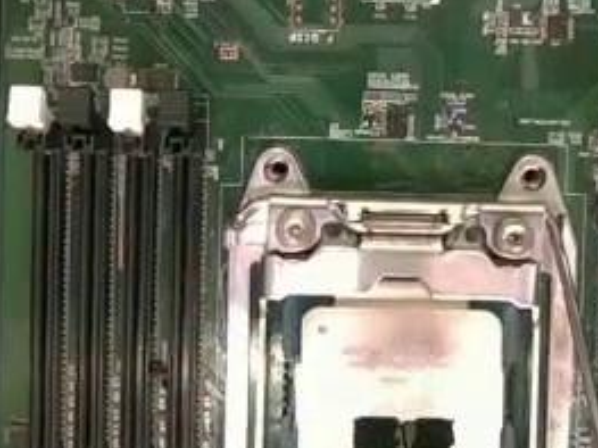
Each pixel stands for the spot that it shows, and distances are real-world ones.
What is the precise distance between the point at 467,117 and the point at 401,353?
5.2cm

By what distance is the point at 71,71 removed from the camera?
0.652 ft

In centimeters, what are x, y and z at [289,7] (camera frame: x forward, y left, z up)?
(19.4, 0.2, 4.7)

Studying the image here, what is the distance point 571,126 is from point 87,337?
0.378 feet

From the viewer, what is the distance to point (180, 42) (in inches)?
7.75

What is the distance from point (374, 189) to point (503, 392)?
5.1cm

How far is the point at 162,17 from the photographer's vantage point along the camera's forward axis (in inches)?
7.73

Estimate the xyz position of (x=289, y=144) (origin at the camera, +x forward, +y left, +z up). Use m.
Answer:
(0.198, 0.002, 0.018)

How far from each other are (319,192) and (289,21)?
3.8 cm

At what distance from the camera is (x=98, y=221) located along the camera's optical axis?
0.659 ft

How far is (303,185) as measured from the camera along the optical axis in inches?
7.77

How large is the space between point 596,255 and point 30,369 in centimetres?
12.5

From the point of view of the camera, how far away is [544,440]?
7.91 inches

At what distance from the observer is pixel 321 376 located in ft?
0.643

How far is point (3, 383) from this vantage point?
209mm

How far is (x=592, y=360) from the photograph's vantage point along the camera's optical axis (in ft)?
0.648

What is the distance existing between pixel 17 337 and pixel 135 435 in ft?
0.111

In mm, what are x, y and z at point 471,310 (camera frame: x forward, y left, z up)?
(192, -37, -18)
